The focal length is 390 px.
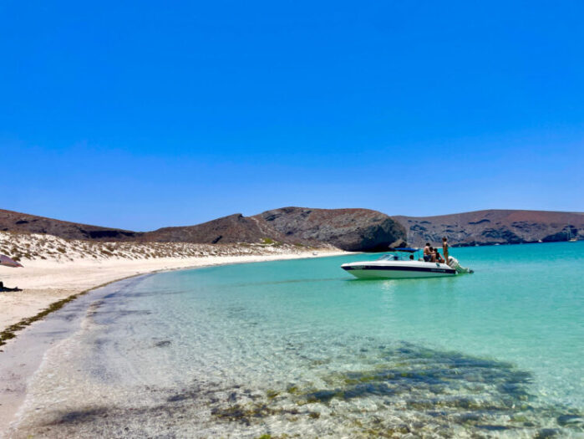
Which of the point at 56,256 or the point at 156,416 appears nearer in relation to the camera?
the point at 156,416

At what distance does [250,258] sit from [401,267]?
51548 mm

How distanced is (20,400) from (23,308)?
35.3 feet

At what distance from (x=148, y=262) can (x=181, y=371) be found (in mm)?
46944

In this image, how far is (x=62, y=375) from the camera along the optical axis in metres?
7.00

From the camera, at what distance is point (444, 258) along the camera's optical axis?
30141 millimetres

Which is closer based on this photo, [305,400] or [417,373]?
[305,400]

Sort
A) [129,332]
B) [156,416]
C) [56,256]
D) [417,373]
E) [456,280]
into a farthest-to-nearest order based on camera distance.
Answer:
[56,256] > [456,280] > [129,332] > [417,373] > [156,416]

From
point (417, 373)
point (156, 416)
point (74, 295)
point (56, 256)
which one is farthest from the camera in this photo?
point (56, 256)

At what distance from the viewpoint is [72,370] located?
7.40m

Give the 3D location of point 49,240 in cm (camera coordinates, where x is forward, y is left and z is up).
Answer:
(4362, 2682, -231)

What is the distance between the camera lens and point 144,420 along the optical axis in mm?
5141

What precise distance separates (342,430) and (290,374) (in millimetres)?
2430

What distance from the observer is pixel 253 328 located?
11.8 meters

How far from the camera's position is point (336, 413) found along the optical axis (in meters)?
5.32

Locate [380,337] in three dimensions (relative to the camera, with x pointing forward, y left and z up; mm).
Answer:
(10141, -2279, -3031)

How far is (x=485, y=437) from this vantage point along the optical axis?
15.1 feet

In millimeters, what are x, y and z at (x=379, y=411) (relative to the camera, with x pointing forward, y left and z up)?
(5348, -1190, -2607)

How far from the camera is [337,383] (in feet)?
21.6

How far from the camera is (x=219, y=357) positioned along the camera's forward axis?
336 inches

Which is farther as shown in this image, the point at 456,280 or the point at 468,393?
the point at 456,280

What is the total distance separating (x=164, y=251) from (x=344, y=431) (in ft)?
205

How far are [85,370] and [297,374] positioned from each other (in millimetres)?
3957
